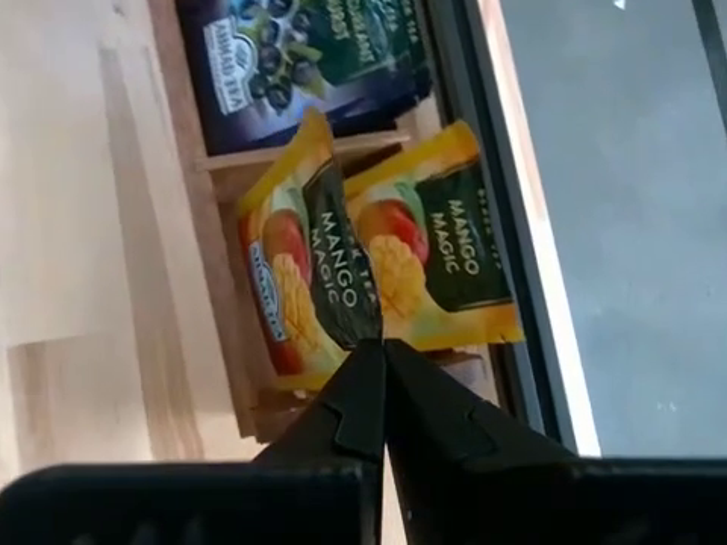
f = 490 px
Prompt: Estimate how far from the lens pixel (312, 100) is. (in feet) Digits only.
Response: 0.5

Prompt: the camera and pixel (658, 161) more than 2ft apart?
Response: Yep.

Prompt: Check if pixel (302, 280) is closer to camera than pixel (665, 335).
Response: Yep.

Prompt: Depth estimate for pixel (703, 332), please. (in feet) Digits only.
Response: 4.1

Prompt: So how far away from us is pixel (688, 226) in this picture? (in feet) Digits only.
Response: 4.2

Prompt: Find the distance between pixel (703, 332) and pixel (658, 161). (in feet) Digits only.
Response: 1.5

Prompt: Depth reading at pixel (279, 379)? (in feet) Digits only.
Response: 0.5

